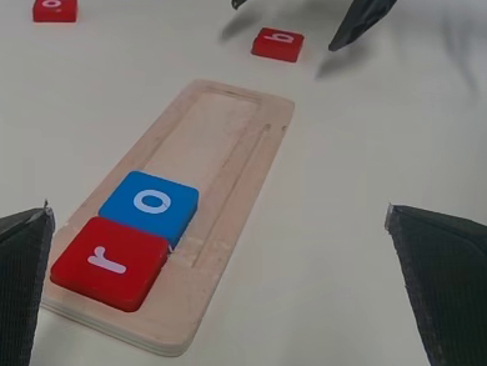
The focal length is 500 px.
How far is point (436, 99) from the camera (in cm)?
29.7
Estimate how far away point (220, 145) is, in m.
0.239
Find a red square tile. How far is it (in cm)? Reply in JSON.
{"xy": [111, 264], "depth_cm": 16.5}
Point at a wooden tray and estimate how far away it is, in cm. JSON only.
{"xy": [214, 143], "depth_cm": 24.1}
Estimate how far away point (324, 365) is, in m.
0.151
